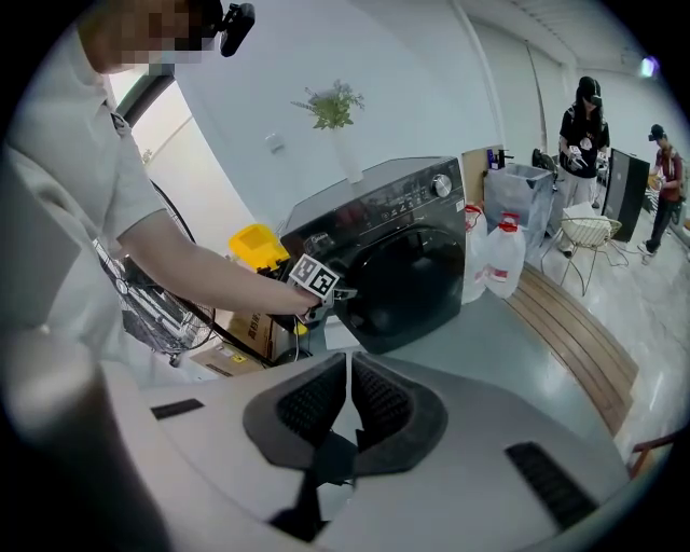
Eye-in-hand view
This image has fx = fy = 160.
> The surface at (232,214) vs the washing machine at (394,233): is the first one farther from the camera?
yep
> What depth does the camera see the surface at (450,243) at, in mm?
Depth: 514 mm.
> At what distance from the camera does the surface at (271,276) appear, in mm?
Depth: 1151 mm.
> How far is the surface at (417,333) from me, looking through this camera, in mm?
Somewhere near 831 mm.
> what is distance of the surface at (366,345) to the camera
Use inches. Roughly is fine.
It's 32 in away.
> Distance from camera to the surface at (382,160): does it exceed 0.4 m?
yep
